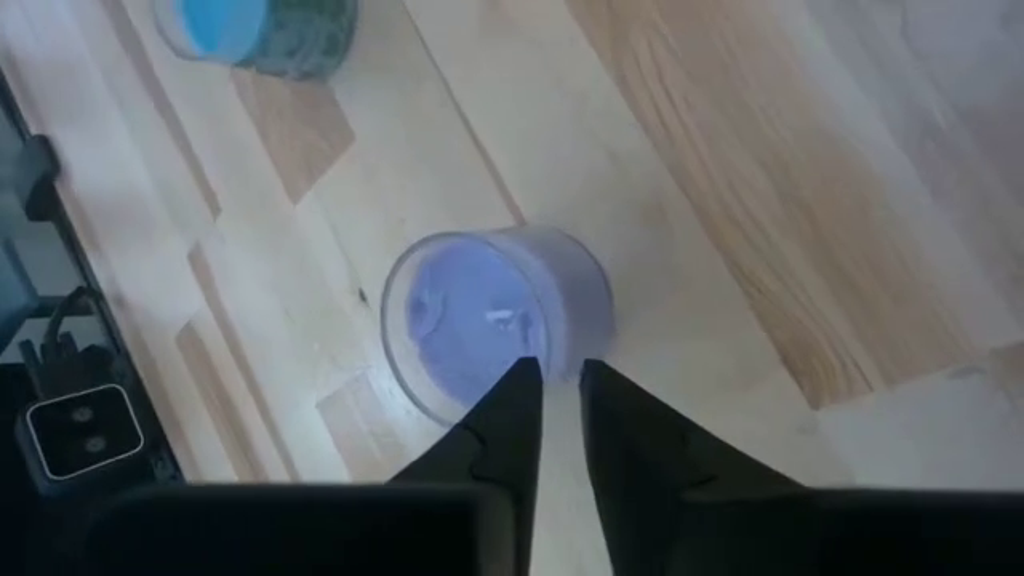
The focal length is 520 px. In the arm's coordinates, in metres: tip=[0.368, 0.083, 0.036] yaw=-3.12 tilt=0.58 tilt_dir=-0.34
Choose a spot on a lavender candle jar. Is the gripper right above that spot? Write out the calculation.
Lavender candle jar: pixel (496, 295)
Where the gripper would land: (629, 334)
Gap right in the picture ≈ -0.019 m
Gap up in the picture ≈ 0.015 m
Picture right, in the arm's axes = (cos(yaw), sin(yaw)) = (cos(-3.12), sin(-3.12)) = (-1.000, -0.022)
Picture up, in the arm's axes = (-sin(yaw), cos(yaw)) = (0.022, -1.000)
Move = gap right × picture right + gap up × picture up = -0.019 × (-1.000, -0.022) + 0.015 × (0.022, -1.000) = (0.019, -0.015) m
Target = tip + move = (0.368, 0.083) + (0.019, -0.015) = (0.387, 0.068) m
Distance to move = √(0.019² + (-0.015)²) = 0.024 m
Lined up (within 0.02 m)? 0.024 ≥ 0.02, so no
